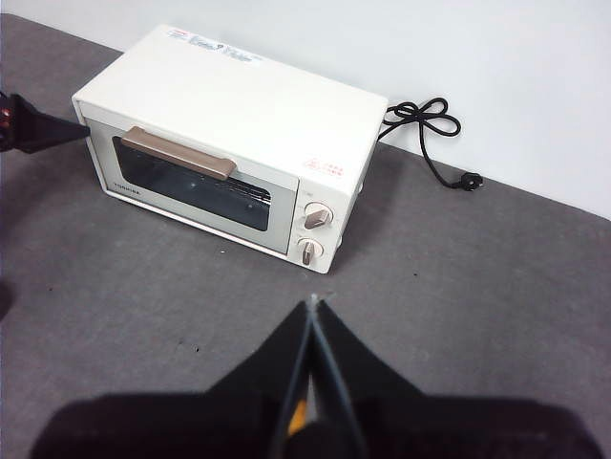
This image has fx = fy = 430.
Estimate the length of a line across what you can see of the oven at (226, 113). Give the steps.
Physical size ≈ 27.0 cm
Edge pixels: (189, 225), (247, 52)
Size in pixels = √((247 − 189)² + (225 − 52)²) = 182 px
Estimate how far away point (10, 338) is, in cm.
52.9
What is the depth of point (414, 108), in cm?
78.1
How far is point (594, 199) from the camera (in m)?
0.830
